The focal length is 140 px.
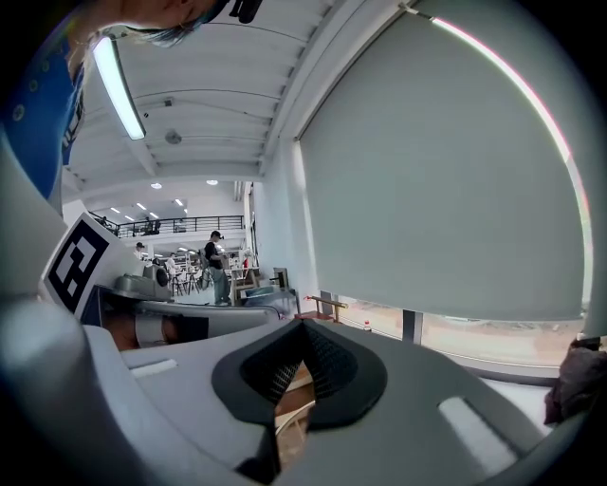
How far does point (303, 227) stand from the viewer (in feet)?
4.830

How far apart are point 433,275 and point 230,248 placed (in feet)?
13.207

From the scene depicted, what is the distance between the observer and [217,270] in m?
2.547

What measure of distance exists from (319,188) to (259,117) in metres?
1.452

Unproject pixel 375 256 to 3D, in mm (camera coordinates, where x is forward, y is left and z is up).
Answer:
(802, -442, -56)

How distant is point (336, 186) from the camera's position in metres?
1.068

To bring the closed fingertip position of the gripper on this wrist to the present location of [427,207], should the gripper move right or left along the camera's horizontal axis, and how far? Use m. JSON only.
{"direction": "right", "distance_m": 0.573}

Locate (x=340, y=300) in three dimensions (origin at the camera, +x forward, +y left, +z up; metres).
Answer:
(1.395, -0.408, -0.543)

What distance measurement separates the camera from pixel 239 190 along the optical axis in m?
3.736

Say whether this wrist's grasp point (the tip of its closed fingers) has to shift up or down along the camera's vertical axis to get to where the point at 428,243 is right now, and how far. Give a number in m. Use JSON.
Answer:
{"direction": "up", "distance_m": 0.071}

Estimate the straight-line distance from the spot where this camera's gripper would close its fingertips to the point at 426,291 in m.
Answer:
0.742

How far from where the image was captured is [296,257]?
1.399 meters

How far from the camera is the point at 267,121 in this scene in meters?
1.618

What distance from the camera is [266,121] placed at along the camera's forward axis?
161.7 cm

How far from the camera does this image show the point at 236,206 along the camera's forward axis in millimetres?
3810

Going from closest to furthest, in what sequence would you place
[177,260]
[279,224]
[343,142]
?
[343,142], [279,224], [177,260]

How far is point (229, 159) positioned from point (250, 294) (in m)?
2.407

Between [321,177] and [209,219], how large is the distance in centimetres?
359.9

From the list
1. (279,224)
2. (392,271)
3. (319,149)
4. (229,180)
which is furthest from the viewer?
(229,180)

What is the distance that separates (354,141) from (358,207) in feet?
1.565

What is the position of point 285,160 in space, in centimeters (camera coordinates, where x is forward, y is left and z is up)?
(151.7, 18.8, 100.8)

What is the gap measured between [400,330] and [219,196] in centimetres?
463.2

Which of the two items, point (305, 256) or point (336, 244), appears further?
point (305, 256)

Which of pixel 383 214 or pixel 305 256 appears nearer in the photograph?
pixel 383 214

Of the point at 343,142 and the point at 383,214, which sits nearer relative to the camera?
the point at 383,214

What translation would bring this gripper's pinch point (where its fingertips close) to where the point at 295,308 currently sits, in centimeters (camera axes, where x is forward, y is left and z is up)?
(123.6, 4.9, -55.0)

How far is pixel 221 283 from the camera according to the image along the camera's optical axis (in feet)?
8.385
